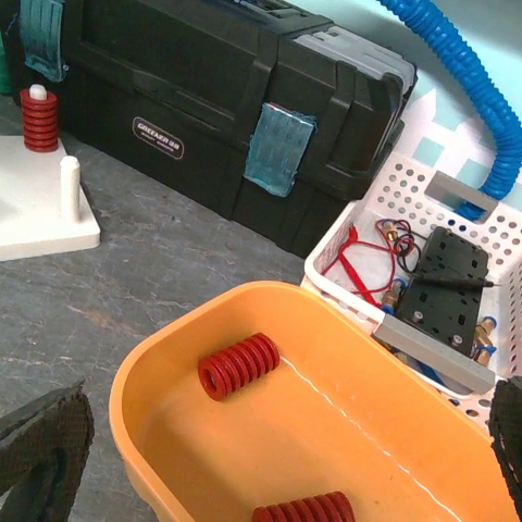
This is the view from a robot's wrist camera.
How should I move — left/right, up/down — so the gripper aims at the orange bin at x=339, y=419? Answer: 0.042 metres right and 0.163 metres down to line up with the orange bin.
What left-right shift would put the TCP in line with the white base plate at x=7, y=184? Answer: 0.235 metres left, more or less.
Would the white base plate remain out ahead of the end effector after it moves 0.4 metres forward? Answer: No
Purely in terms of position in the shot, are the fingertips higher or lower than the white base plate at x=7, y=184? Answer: The fingertips are lower in the shot.
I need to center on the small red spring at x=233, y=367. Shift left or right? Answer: left
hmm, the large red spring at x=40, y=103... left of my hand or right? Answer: Left, that's it.
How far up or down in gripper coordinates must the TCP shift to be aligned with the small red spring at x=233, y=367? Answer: For the arm to point straight at the small red spring at x=233, y=367, its up/down shift in the gripper's frame is 0.114 metres down.
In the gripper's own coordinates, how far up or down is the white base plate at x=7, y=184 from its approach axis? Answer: In the gripper's frame, the vertical correction needed to align with the white base plate at x=7, y=184 is 0.031 metres down.
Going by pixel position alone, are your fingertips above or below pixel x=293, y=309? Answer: The fingertips appear below pixel x=293, y=309 in the shot.
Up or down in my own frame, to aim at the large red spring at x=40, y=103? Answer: Direction: up.
